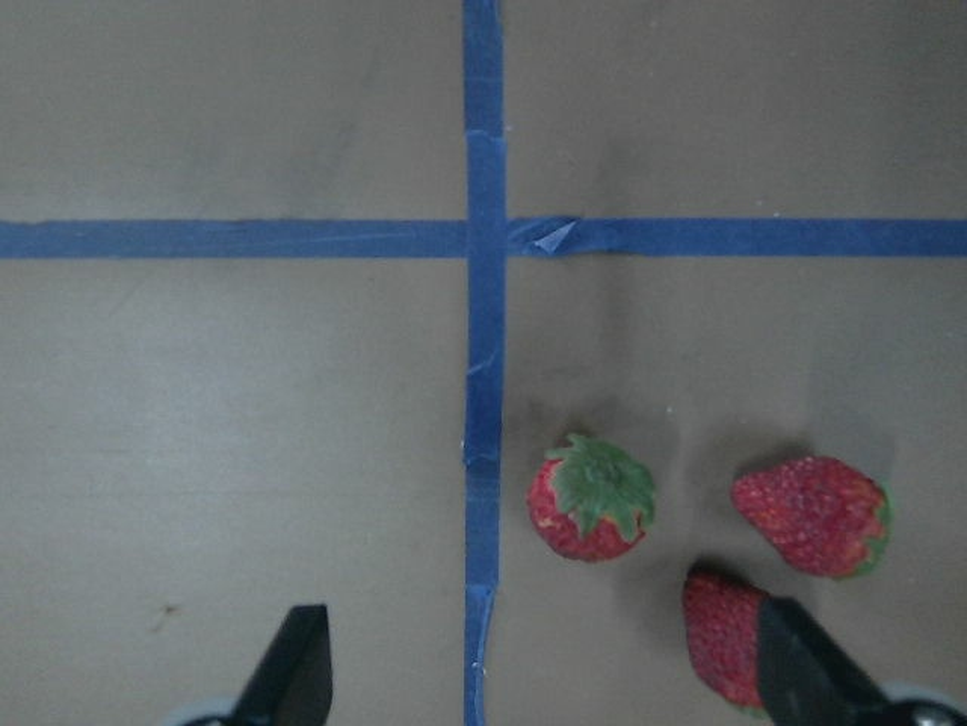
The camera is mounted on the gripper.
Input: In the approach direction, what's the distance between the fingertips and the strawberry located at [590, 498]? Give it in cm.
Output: 1.7cm
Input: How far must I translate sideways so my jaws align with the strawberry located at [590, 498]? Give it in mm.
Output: 14mm right
